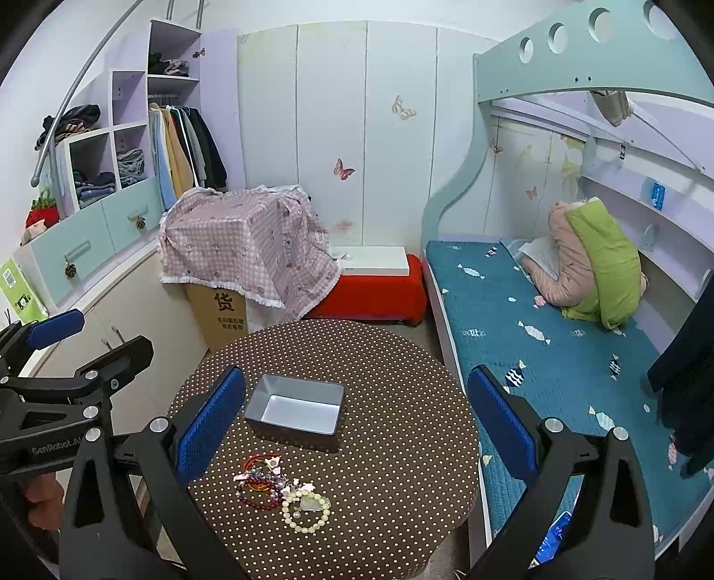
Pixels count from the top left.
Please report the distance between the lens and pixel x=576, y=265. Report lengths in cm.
It's 92.4 cm away.

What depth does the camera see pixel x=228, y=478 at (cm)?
30.8 cm or so.

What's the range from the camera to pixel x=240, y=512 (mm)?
I'd say 265 mm.

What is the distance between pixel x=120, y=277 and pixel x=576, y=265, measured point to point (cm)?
Just about 184.9 cm.

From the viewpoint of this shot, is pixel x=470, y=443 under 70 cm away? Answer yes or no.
Yes.

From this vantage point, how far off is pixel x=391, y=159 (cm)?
141.4 cm or so.

